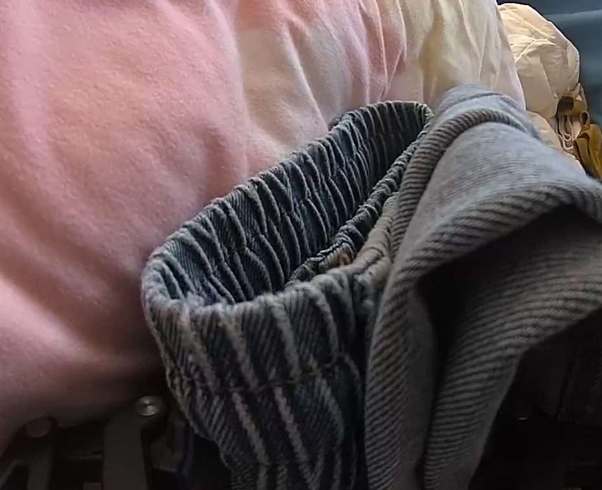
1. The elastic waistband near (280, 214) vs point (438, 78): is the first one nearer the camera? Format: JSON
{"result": true}
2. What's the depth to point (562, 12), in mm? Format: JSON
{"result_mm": 877}
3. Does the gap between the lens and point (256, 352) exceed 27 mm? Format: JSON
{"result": true}
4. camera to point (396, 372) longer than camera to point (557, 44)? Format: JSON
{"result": false}
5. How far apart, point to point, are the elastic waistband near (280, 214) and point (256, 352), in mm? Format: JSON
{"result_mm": 46}
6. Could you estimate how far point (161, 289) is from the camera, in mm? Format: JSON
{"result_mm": 73}
